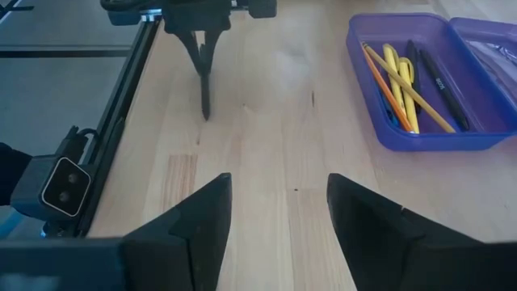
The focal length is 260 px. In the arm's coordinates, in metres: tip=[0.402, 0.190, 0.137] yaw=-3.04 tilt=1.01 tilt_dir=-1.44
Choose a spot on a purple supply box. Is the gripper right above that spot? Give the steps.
Purple supply box: at (420, 139)
Where the gripper would land: (277, 267)
Offset right in the picture: about 0.145 m
Offset up in the picture: about 0.112 m
Picture right, in the arm's axes = (cos(yaw), sin(yaw)) = (cos(-3.04), sin(-3.04)) = (-0.995, -0.101)
Picture up, in the arm's axes = (-sin(yaw), cos(yaw)) = (0.101, -0.995)
Move = offset right * picture right + offset up * picture up = 0.145 * (-0.995, -0.101) + 0.112 * (0.101, -0.995) = (-0.133, -0.126) m
New position = tip + move = (0.402, 0.190) + (-0.133, -0.126) = (0.269, 0.064) m
Length of the move = sqrt((-0.133)^2 + (-0.126)^2) = 0.183 m
Lined up (within 0.02 m)? 0.183 >= 0.02, so no
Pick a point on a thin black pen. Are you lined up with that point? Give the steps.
Thin black pen: at (204, 96)
Where the gripper would land: (277, 267)
Offset right in the picture: about -0.084 m
Offset up in the picture: about 0.193 m
Picture right, in the arm's axes = (cos(yaw), sin(yaw)) = (cos(-3.04), sin(-3.04)) = (-0.995, -0.101)
Picture up, in the arm's axes = (-sin(yaw), cos(yaw)) = (0.101, -0.995)
Move = offset right * picture right + offset up * picture up = -0.084 * (-0.995, -0.101) + 0.193 * (0.101, -0.995) = (0.103, -0.184) m
New position = tip + move = (0.402, 0.190) + (0.103, -0.184) = (0.505, 0.006) m
Length of the move = sqrt(0.103^2 + (-0.184)^2) = 0.211 m
Lined up (within 0.02 m)? 0.211 >= 0.02, so no
